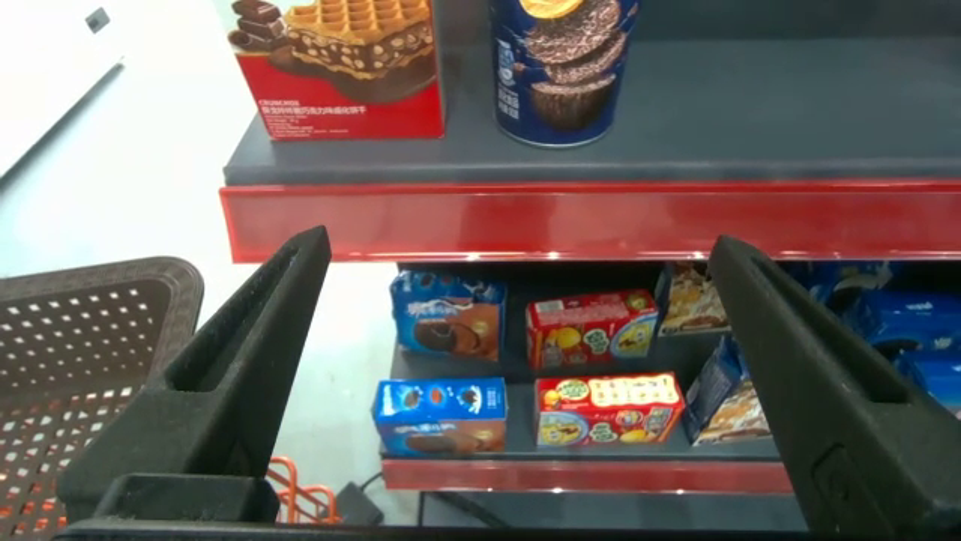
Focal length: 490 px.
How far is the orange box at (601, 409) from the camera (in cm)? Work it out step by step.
True span ≈ 13.9 cm
Opposite edges: (537, 412), (683, 407)
Apparent span = √((683 - 537)² + (412 - 407)²) = 146 px
Depth = focal length · true span / apparent span = 490 · 13.9 / 146 = 46.7 cm
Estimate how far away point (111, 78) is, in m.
1.814
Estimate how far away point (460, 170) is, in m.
0.230
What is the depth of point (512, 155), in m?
0.235
